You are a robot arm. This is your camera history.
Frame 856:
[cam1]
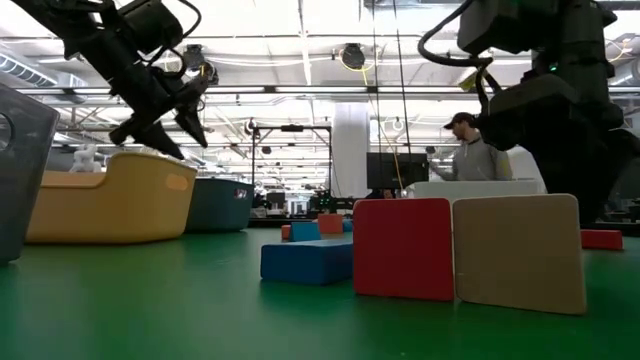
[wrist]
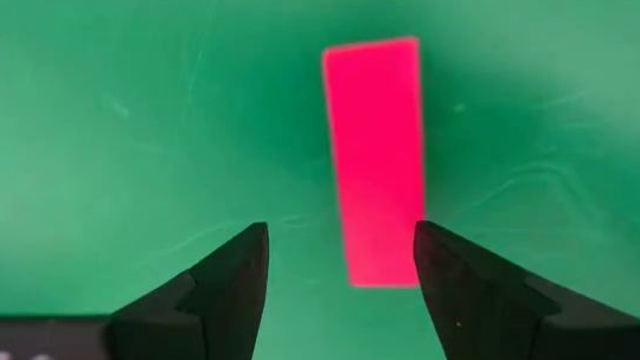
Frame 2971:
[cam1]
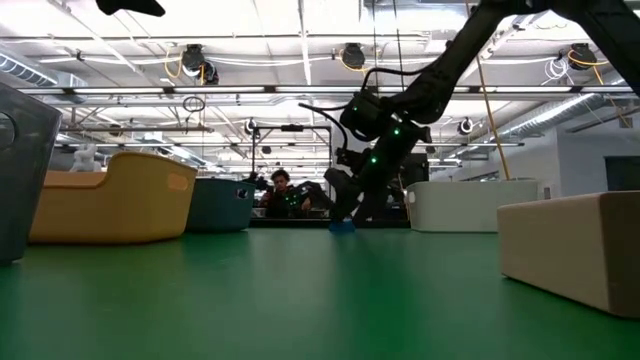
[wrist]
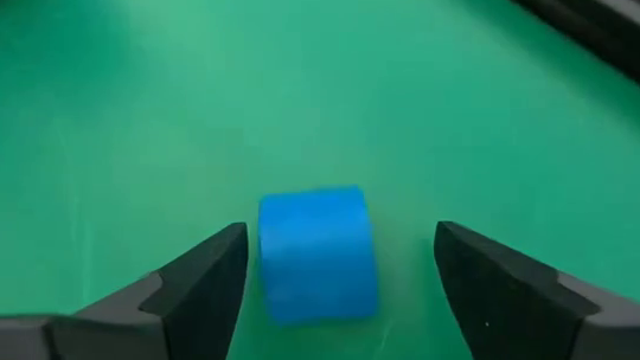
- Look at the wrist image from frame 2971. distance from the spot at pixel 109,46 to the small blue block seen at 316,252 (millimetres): 123
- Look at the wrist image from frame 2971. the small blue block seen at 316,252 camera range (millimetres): 103
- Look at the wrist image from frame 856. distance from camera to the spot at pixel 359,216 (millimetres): 117
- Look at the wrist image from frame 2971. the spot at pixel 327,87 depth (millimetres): 143
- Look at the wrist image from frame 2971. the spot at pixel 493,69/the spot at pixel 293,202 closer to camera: spot at pixel 293,202
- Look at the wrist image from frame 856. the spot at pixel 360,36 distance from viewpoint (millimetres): 112
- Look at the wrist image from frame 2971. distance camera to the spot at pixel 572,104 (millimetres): 140
